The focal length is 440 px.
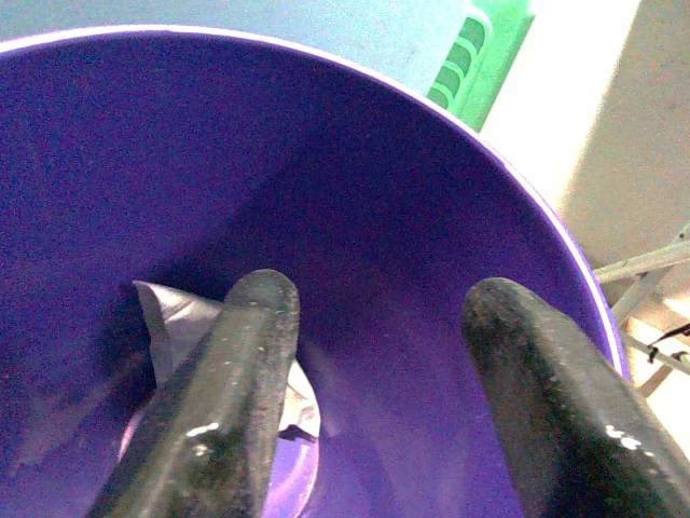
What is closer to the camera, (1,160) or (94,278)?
(1,160)

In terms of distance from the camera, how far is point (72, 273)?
0.261 meters

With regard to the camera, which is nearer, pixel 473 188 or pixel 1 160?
pixel 1 160

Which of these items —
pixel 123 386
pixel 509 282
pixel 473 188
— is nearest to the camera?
pixel 509 282

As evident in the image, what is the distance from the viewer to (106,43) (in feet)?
0.644

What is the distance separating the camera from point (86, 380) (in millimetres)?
310

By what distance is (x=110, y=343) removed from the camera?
1.041ft

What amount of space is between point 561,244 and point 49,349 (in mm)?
299

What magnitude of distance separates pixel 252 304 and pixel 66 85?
182 mm

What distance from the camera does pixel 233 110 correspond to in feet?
0.825

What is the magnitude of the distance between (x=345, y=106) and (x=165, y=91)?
9.8 centimetres

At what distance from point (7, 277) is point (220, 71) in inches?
6.01

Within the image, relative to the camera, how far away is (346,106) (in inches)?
10.08

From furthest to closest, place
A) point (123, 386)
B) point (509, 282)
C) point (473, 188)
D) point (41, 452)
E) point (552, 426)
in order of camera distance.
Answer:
point (123, 386)
point (41, 452)
point (473, 188)
point (509, 282)
point (552, 426)

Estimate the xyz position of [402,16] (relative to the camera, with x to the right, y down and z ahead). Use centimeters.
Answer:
(3.9, -17.4, 30.7)

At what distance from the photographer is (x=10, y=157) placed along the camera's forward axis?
0.190 m

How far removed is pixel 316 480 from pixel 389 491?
9.4 cm

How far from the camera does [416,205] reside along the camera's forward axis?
0.266 m

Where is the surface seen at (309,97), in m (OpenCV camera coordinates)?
(-0.022, -0.096, 0.254)

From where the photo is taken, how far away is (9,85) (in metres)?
0.175

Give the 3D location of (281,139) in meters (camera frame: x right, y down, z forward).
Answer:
(-0.040, -0.075, 0.270)
